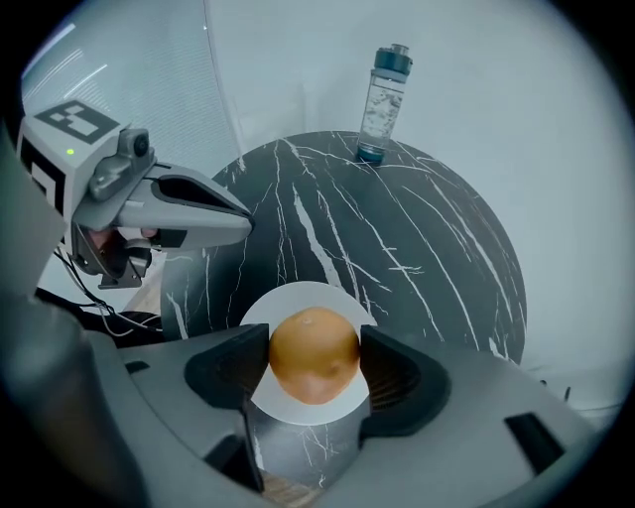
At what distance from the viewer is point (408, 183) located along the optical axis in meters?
0.29

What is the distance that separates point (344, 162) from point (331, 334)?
34.9cm

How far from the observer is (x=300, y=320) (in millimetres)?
88

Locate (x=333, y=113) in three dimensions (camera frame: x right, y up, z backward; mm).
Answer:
(81, 654, -560)

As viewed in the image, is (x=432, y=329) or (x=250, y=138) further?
(x=250, y=138)

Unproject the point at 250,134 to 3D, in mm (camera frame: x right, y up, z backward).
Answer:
(-352, 623, -639)

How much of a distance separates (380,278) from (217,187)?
0.21 metres

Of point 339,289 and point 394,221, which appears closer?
point 339,289

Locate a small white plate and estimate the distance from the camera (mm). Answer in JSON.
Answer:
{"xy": [298, 298], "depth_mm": 161}

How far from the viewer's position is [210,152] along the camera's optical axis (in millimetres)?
771

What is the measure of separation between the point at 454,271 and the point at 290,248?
265 millimetres

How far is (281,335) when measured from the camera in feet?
0.27

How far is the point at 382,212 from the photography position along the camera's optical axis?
0.785 feet

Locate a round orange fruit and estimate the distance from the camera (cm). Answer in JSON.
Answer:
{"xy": [314, 354], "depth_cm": 6.9}

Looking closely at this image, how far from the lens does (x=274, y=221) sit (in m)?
0.22

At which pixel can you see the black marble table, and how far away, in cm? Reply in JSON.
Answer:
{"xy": [417, 228], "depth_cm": 22.8}

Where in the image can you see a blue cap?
(394,62)

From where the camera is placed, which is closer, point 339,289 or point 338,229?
point 339,289

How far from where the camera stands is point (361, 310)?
157 millimetres

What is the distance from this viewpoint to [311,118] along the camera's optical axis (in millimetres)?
657

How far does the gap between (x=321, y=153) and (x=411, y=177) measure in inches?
8.87
